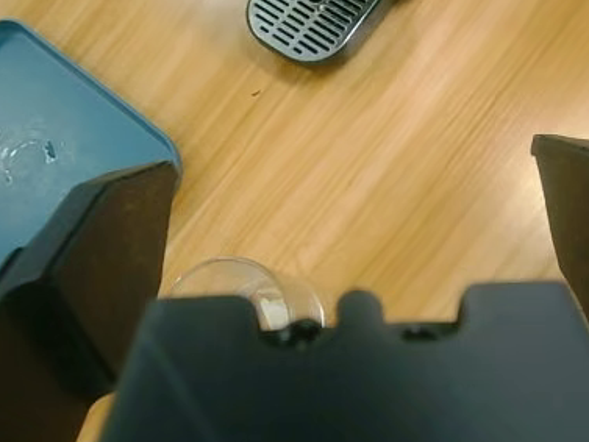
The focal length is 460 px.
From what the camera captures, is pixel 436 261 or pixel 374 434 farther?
pixel 436 261

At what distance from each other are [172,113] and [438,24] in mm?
209

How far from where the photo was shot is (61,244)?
3.32 inches

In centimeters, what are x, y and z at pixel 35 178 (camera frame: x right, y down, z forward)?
(-19.8, -3.3, 38.5)

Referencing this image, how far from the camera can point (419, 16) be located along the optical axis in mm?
321

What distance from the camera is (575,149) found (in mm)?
94

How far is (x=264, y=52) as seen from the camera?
13.83 inches

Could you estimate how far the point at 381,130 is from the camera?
1.033 feet

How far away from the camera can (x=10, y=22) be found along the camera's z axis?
0.408 m

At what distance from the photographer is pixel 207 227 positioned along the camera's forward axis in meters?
0.340

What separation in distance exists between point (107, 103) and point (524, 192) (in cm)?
31.6

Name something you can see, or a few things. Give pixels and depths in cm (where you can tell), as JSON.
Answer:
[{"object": "small clear glass", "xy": [246, 283]}, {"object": "round metal drip grate", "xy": [311, 2], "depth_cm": 31.8}, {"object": "teal tray", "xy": [2, 158], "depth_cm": 39.7}]

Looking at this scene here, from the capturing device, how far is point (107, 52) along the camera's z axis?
0.391 meters

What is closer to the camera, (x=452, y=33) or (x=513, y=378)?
(x=513, y=378)

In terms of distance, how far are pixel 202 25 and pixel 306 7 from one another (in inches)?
3.78

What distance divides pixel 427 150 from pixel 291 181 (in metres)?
0.097

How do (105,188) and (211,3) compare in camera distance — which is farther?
(211,3)

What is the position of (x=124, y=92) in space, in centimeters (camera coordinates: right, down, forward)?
(-13.3, -10.1, 38.0)
